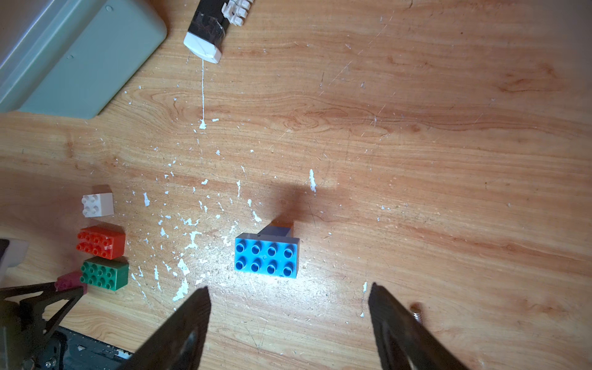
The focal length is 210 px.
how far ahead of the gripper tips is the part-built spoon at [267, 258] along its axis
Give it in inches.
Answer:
3.5 inches ahead.
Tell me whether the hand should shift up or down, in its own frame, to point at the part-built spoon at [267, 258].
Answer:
Shift down.
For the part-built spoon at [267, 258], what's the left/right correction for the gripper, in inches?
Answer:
Around 0.9 inches left.
